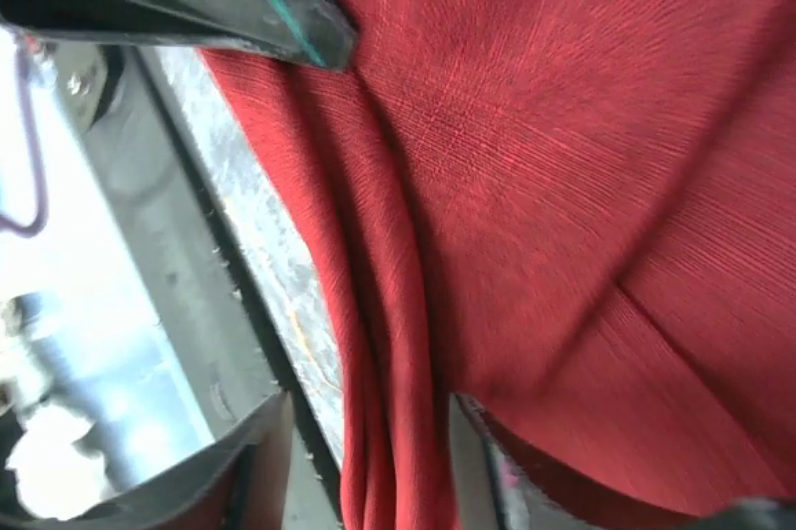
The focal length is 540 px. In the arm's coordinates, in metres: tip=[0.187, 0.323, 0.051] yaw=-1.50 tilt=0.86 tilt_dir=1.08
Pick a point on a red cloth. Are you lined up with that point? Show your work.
Red cloth: pixel (552, 200)
Going straight down, the gripper lands at: (421, 377)
Error right in the picture: about 0.029 m
Error up in the picture: about 0.055 m
Picture right, in the arm's axes = (cos(yaw), sin(yaw)) = (cos(-1.50), sin(-1.50)) = (0.071, -0.997)
Picture up, in the arm's axes = (-sin(yaw), cos(yaw)) = (0.997, 0.071)
Move = error right * picture right + error up * picture up = 0.029 * (0.071, -0.997) + 0.055 * (0.997, 0.071) = (0.057, -0.025) m
New position = tip + move = (0.187, 0.323) + (0.057, -0.025) = (0.244, 0.298) m
Length of the move = sqrt(0.057^2 + (-0.025)^2) = 0.062 m
Lined up (within 0.02 m)? 0.062 >= 0.02, so no
